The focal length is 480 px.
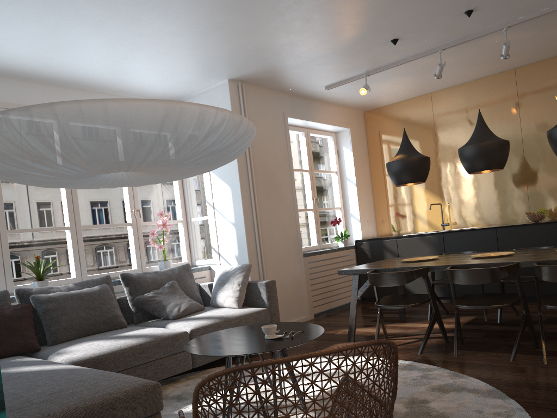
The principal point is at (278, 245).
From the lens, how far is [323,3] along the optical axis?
12.1 feet

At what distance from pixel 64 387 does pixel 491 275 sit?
2796 millimetres

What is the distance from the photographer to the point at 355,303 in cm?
449

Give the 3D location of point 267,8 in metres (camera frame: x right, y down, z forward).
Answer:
(-0.08, -1.80, 3.66)

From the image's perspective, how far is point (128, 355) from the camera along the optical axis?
336cm

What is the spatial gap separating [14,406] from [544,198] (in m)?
5.88

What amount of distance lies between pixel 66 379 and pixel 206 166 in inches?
52.2

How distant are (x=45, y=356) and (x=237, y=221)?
2.45 meters

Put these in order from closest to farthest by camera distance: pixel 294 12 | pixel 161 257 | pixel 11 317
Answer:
pixel 11 317
pixel 294 12
pixel 161 257

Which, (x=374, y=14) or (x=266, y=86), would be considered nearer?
(x=374, y=14)

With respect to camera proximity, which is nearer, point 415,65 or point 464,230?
point 415,65

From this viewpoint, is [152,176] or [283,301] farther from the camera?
[283,301]

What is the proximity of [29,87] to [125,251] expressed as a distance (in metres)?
49.2

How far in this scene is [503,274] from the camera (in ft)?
11.1

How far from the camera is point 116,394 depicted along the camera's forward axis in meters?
2.26

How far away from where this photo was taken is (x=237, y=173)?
5.17 m

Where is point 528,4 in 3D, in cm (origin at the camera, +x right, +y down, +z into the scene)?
(214, -206, 412)

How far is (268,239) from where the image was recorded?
17.8 ft

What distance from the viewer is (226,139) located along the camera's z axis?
2.25m

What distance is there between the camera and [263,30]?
4041 mm

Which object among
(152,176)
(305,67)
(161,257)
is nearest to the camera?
(152,176)

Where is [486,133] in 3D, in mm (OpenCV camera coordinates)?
(1749, -945, 4055)

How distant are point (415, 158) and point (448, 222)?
2.51 meters
